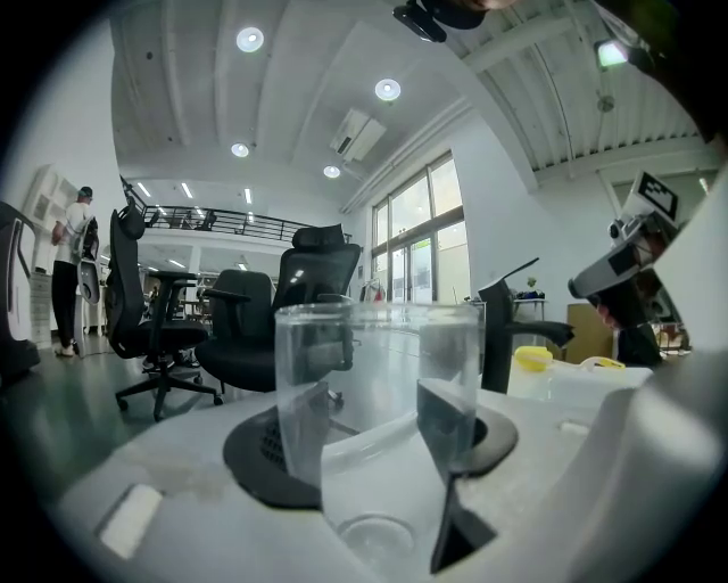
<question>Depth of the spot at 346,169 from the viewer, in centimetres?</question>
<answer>roughly 457.9 centimetres</answer>
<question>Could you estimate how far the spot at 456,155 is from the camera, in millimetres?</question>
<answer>roughly 2672 millimetres</answer>
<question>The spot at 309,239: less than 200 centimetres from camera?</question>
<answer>yes</answer>
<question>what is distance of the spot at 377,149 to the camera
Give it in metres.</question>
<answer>roughly 4.106 metres</answer>
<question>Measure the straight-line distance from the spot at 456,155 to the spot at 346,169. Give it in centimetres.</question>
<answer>roughly 332.7 centimetres</answer>
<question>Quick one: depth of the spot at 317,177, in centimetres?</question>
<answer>roughly 550.2 centimetres</answer>
